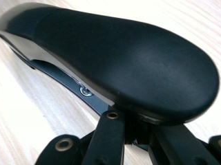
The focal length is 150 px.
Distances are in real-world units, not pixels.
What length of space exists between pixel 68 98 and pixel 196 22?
0.705 ft

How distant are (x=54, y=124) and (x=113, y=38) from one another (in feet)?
0.495

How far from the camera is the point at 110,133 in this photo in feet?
0.205

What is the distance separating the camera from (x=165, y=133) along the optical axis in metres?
0.061

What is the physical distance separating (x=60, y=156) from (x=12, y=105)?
17.9 centimetres

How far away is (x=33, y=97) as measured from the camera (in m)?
0.198

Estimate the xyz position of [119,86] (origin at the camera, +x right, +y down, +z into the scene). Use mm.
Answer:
(4, 2, 64)

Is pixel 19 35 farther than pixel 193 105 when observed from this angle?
Yes

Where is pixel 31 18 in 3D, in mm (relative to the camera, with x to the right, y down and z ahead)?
(-58, -48, 114)

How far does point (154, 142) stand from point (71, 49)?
0.209ft

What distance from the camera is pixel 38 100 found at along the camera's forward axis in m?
0.196

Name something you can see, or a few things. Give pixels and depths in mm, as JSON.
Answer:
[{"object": "stapler", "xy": [115, 58], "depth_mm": 68}]

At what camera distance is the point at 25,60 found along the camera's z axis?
194 mm

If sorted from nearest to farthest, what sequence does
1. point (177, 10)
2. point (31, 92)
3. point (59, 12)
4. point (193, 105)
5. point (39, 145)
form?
point (193, 105)
point (59, 12)
point (39, 145)
point (31, 92)
point (177, 10)

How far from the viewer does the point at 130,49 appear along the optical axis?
67 millimetres

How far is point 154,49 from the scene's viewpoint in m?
0.064

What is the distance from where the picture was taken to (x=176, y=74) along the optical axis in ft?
0.191

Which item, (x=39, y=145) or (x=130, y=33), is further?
(x=39, y=145)
